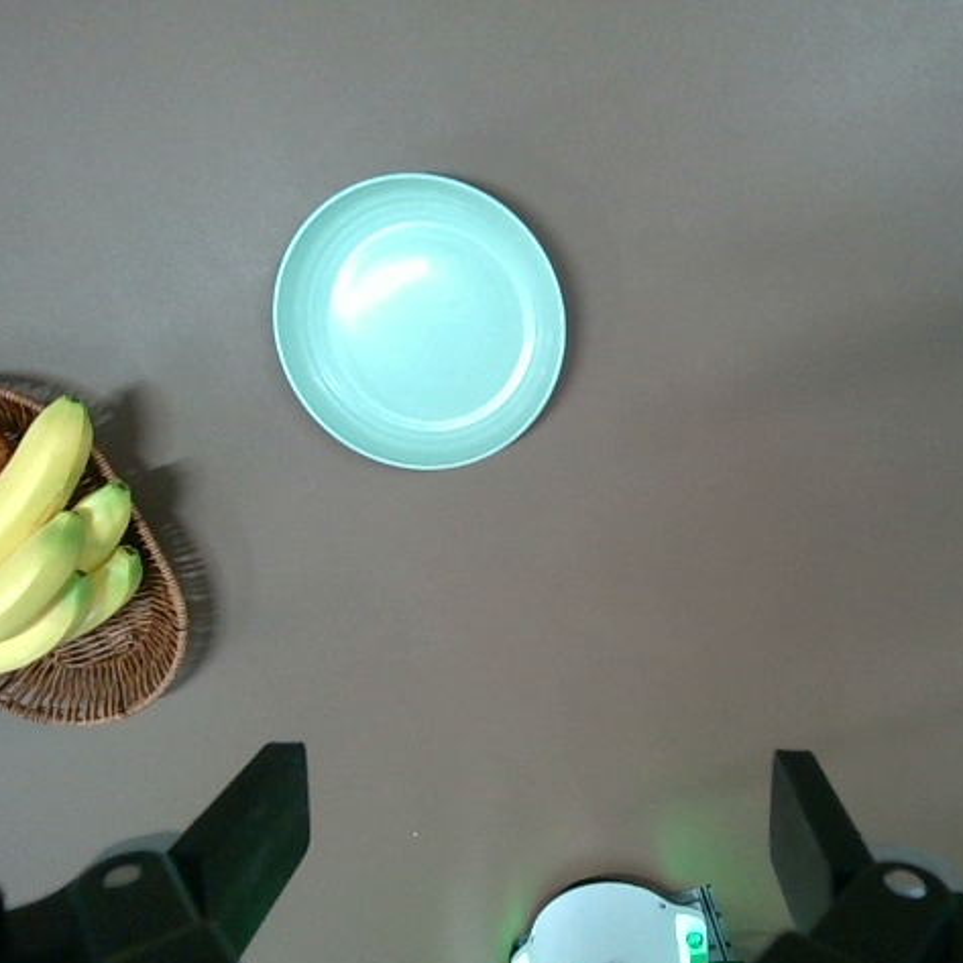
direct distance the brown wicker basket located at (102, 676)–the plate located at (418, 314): 39.3cm
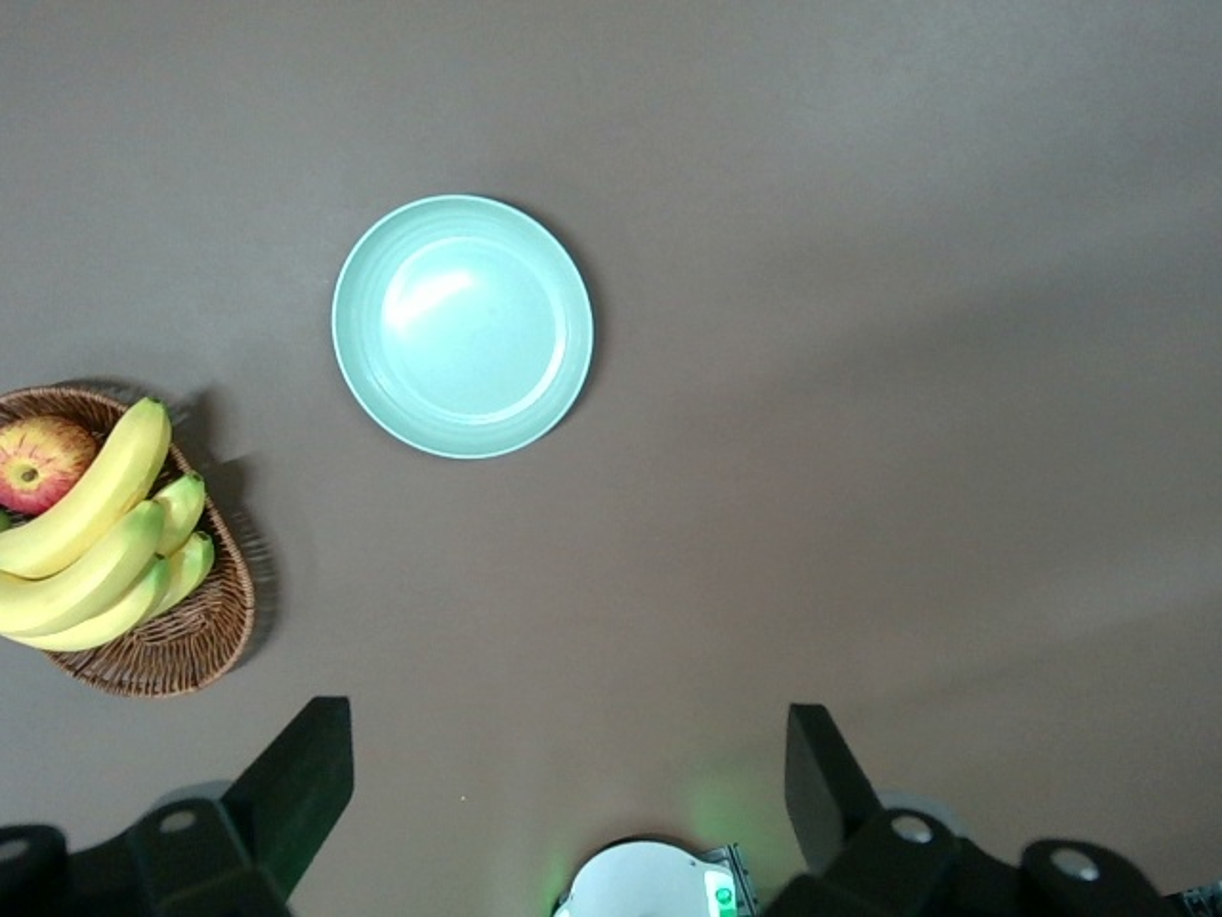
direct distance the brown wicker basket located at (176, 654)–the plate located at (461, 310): 40.0cm
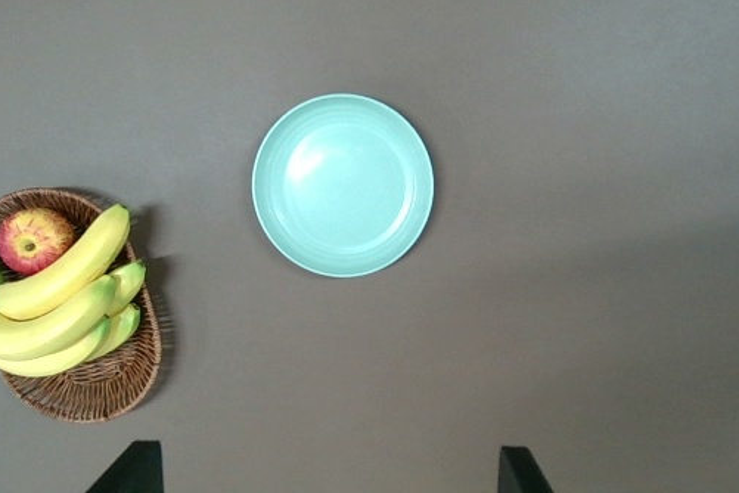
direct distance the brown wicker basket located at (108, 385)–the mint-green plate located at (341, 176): 37.9cm
